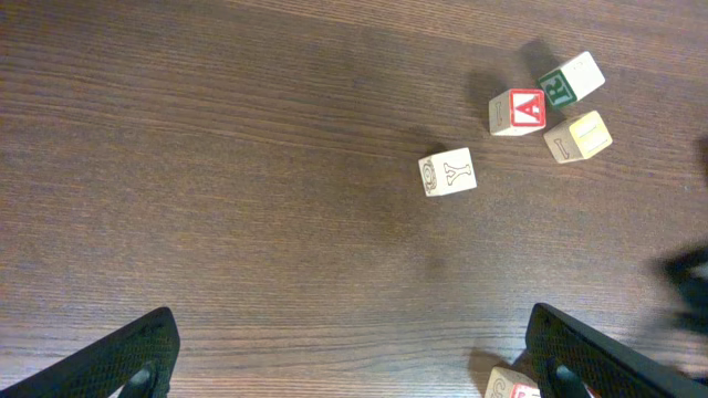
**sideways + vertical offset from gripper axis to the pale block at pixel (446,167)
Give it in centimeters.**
6.7 cm to the right, then 2.2 cm down

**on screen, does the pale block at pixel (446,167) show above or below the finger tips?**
above

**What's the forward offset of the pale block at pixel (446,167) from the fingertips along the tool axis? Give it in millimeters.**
about 175 mm

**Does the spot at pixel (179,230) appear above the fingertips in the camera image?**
yes

